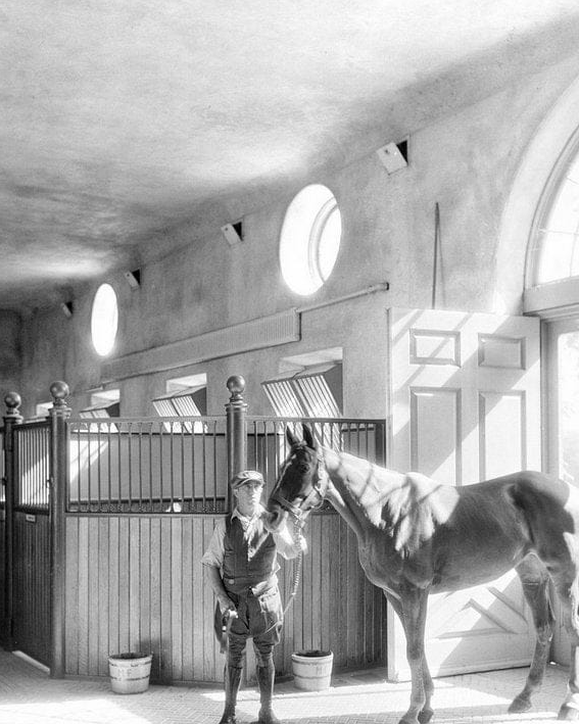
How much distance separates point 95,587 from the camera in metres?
6.27

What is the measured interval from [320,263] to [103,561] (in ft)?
14.3

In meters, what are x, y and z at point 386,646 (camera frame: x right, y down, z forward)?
(0.69, 2.03, 6.60)

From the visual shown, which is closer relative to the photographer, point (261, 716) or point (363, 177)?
point (261, 716)

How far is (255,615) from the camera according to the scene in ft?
16.7

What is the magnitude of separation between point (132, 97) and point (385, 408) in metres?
3.25

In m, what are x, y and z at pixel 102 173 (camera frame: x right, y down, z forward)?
(-1.90, -1.92, 9.38)

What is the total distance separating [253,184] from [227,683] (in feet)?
19.3

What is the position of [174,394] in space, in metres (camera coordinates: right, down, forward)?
(-1.49, 0.42, 11.88)

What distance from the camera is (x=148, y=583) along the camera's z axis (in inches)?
246

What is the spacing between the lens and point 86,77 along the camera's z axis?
22.7ft

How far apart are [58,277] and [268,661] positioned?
10.5 meters

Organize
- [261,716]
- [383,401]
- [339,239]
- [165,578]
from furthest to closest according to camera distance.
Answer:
[339,239] → [383,401] → [165,578] → [261,716]

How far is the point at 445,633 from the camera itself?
20.6 ft

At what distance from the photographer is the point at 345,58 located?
665 cm

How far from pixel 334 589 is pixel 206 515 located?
1062mm

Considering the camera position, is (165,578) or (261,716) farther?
(165,578)

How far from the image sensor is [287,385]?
31.7ft

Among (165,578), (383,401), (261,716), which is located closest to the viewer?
(261,716)

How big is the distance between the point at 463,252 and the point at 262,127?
7.15 ft

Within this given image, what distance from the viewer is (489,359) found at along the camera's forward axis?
6.56 meters

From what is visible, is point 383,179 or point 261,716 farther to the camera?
point 383,179

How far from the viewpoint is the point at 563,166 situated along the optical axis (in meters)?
6.72
